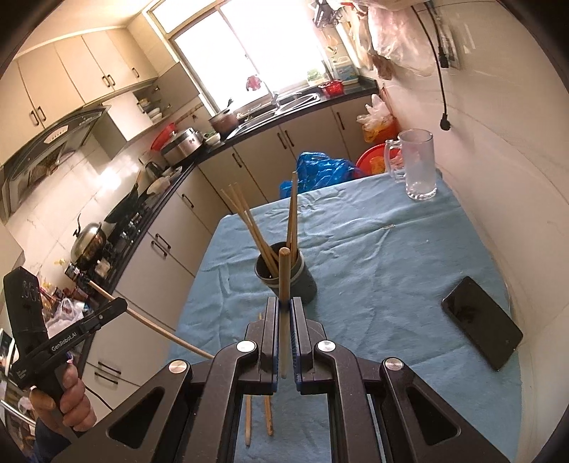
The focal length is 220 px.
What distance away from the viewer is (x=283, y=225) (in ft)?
1.898

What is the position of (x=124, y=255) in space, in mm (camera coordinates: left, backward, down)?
(800, -913, 46)

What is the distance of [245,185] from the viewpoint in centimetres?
168.3

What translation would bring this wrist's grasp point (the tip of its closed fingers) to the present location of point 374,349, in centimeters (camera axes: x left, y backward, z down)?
(-14.1, -15.5, 12.1)

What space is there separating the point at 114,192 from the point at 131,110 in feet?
2.259

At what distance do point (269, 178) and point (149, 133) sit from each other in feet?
4.483

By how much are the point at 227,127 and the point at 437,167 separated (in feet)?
5.286

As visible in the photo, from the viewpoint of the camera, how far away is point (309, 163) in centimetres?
92.3

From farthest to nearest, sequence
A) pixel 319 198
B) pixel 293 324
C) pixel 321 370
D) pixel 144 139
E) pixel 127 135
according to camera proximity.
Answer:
pixel 144 139 → pixel 127 135 → pixel 319 198 → pixel 293 324 → pixel 321 370

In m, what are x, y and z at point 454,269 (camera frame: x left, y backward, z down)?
(-0.307, -0.293, 0.041)

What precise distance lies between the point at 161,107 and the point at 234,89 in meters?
0.750

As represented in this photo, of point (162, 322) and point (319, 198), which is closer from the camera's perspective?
point (319, 198)

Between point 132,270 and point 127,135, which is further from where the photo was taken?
point 127,135

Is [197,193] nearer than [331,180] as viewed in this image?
No

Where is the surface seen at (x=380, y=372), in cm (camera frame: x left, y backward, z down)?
(-3.7, -6.4, 4.6)

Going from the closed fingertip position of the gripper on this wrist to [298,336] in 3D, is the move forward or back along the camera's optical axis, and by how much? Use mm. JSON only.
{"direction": "back", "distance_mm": 43}

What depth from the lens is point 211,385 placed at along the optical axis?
0.057 metres

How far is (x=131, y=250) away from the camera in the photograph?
940 millimetres

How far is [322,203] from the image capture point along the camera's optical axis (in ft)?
1.873

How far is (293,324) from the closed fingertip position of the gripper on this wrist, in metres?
0.034

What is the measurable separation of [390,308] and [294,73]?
6.403ft

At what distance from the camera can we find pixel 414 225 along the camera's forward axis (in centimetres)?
39.2

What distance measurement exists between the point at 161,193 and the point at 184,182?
0.190m

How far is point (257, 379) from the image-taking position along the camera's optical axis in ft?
0.217

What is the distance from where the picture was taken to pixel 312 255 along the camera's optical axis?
0.465m

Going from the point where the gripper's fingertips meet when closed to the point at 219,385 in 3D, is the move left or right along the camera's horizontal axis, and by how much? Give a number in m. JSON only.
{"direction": "left", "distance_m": 0.020}

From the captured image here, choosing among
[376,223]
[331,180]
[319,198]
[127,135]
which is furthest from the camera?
[127,135]
